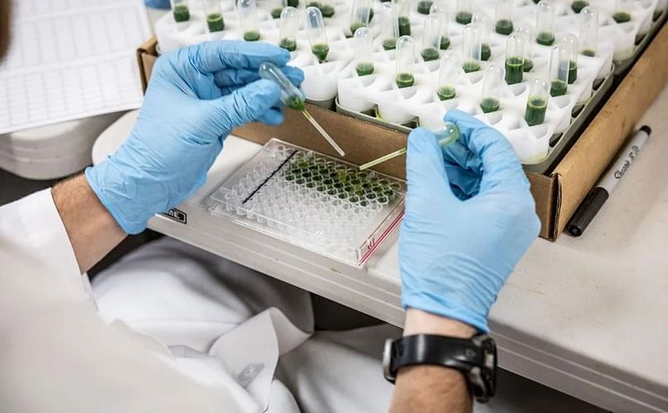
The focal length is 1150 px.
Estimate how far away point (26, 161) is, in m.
0.93
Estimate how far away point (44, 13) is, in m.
1.08
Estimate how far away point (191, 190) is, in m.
0.84
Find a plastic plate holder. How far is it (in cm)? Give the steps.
Position in the image: (312, 201)
Edge pixels: (223, 183), (400, 219)
Apparent size = sqrt((400 - 223)^2 + (219 - 183)^2) = 181 px
Real size ≈ 12.9 cm
Distance from the camera = focal length * real size / apparent size = 1150 * 12.9 / 181 = 82.0 cm
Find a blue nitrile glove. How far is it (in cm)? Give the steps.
Position in the image: (463, 221)
Edge pixels: (453, 318), (473, 119)
Apparent size = sqrt((473 - 453)^2 + (318 - 119)^2) = 200 px
Real size ≈ 12.6 cm
Distance from the camera = focal length * real size / apparent size = 1150 * 12.6 / 200 = 72.5 cm
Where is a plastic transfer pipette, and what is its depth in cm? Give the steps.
Position in the image: (440, 135)
Edge pixels: (359, 168), (458, 129)
Apparent size = sqrt((458 - 359)^2 + (168 - 129)^2) = 106 px
Real size ≈ 7.1 cm
Distance from the camera = focal length * real size / apparent size = 1150 * 7.1 / 106 = 77.0 cm
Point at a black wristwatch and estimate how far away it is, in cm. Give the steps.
Position in the image: (447, 357)
Edge pixels: (385, 348), (495, 367)
Apparent size = sqrt((495 - 385)^2 + (367 - 348)^2) = 112 px
Real size ≈ 6.8 cm
Distance from the camera = focal length * real size / apparent size = 1150 * 6.8 / 112 = 69.8 cm
